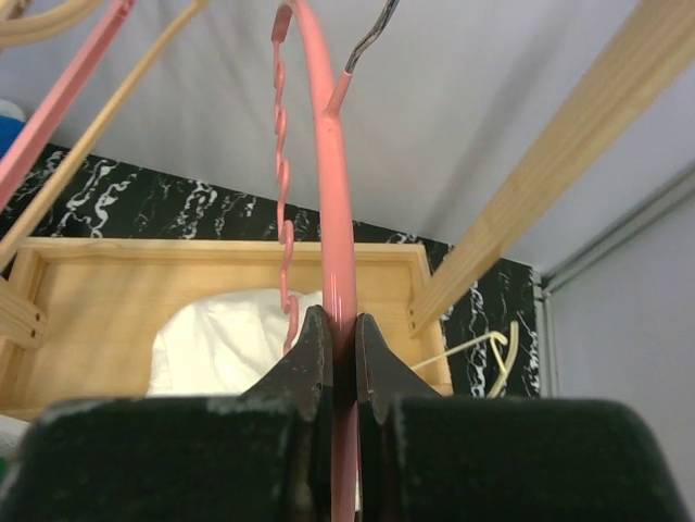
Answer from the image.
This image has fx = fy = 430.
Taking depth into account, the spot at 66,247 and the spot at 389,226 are 19.1 inches apart.
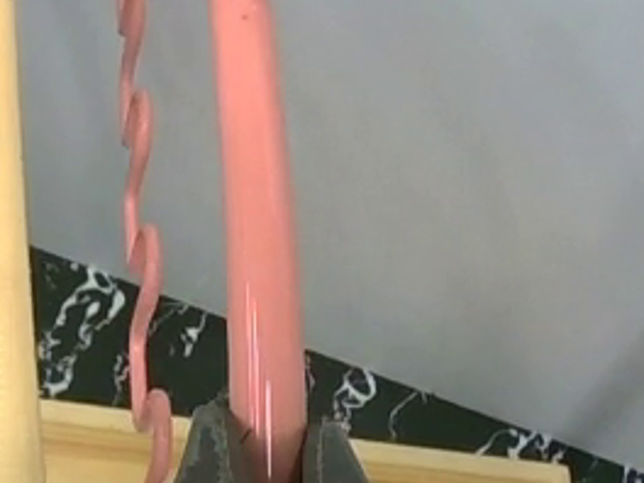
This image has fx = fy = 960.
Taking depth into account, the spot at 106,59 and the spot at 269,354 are 18.8 inches apart.
